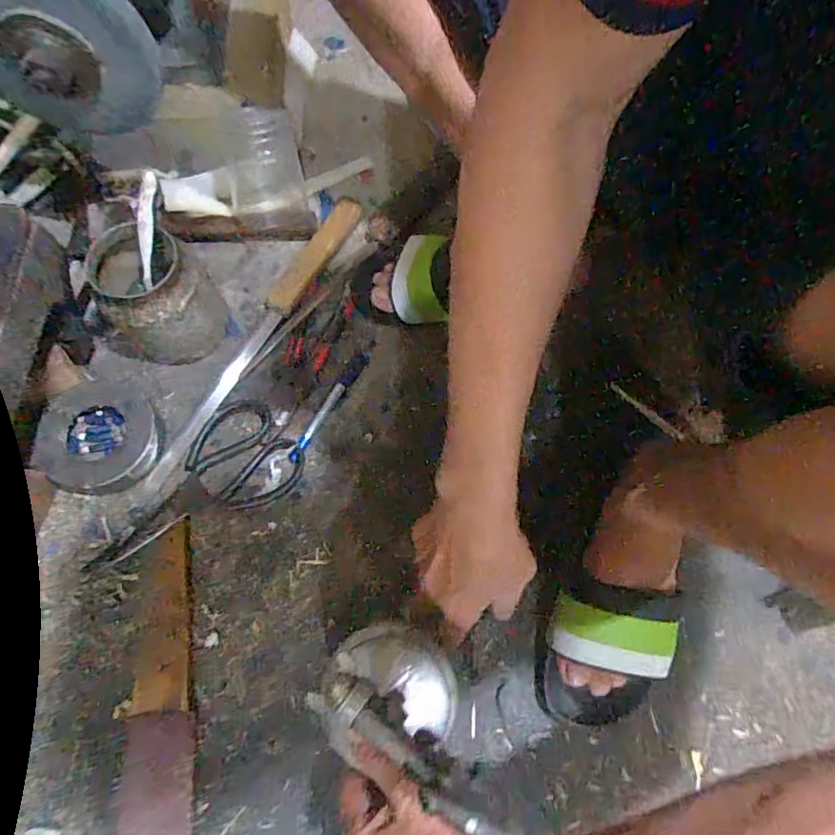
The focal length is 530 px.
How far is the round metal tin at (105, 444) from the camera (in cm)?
52.4
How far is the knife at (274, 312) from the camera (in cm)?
58.5
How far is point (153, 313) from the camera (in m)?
0.48
